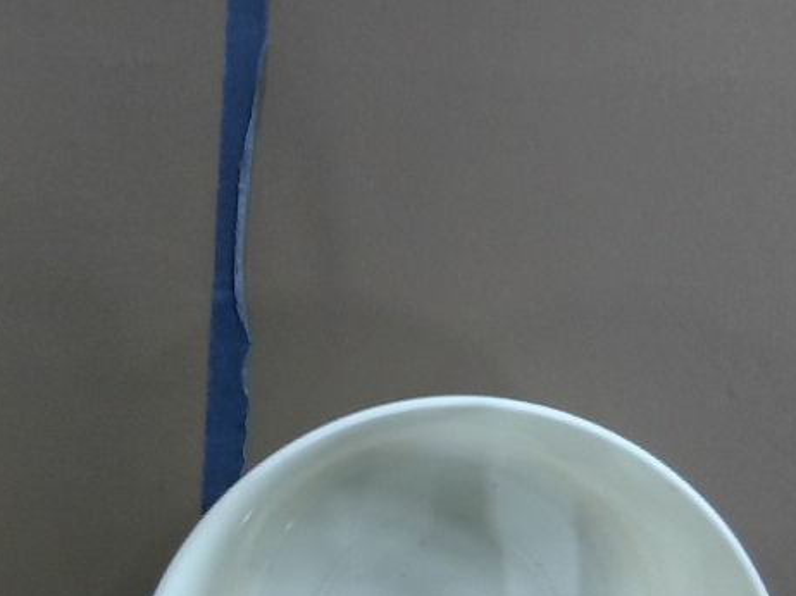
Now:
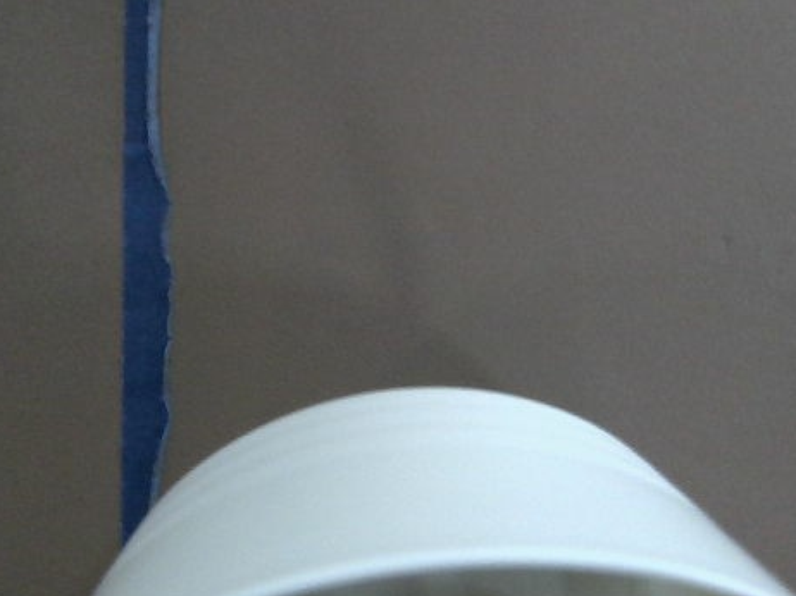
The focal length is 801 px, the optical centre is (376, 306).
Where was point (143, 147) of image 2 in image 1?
[230, 294]
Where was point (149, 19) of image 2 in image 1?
[239, 184]
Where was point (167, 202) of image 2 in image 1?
[249, 343]
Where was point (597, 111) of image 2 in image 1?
[621, 277]
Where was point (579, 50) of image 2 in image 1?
[608, 224]
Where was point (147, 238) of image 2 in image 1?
[230, 374]
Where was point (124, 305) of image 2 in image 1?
[208, 432]
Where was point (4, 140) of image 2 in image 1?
[109, 284]
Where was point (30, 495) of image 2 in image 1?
out of view
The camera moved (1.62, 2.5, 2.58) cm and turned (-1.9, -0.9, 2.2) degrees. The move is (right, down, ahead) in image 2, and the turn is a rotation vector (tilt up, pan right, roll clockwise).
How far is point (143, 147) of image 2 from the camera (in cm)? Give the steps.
Match in image 1: (230, 294)
Lens distortion: small
Without the rotation = (230, 294) rotated by (1.9, 0.9, -2.2) degrees = (242, 273)
Shift in y = 273 - 147 = 126 px
Pixels from centre = 273 - 306 = -33 px
Depth = (focal length * move down - pixels from centre * move ahead) / shift = (801 * 2.5 - (-33) * 2.58) / 126 = (2002.5 - (-85.14)) / 126 = 2087.64 / 126 = 16.6 cm
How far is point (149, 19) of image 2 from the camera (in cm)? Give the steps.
Match in image 1: (239, 184)
Lens distortion: small
Without the rotation = (239, 184) rotated by (1.9, 0.9, -2.2) degrees = (246, 162)
Shift in y = 162 - 19 = 143 px
Pixels from centre = 162 - 306 = -144 px
Depth = (focal length * move down - pixels from centre * move ahead) / shift = (801 * 2.5 - (-144) * 2.58) / 143 = (2002.5 - (-371.52)) / 143 = 2374.02 / 143 = 16.6 cm
